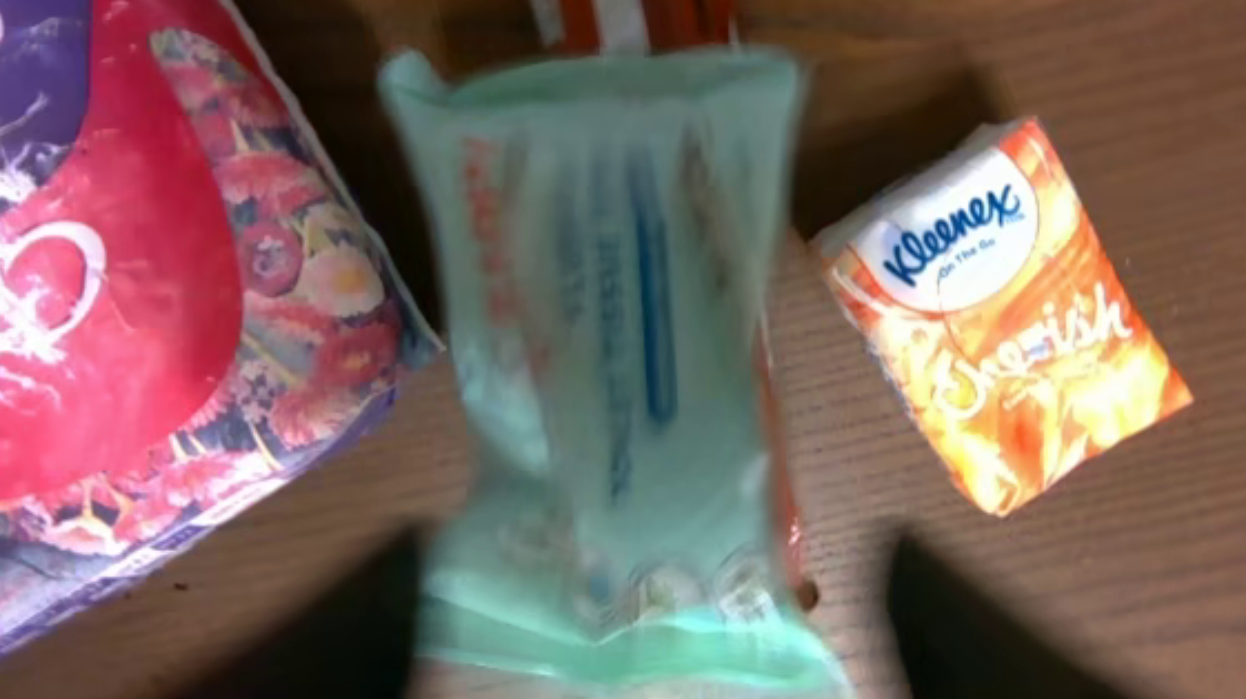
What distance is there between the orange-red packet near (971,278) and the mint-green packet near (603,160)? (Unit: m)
Just about 0.079 m.
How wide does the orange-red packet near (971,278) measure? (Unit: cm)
Something like 4.9 cm.
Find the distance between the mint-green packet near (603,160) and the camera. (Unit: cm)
Somewhere near 12.7 cm.
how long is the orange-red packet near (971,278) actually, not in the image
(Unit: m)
Looks like 0.074 m.
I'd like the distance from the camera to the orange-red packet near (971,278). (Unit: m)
Depth: 0.147 m.
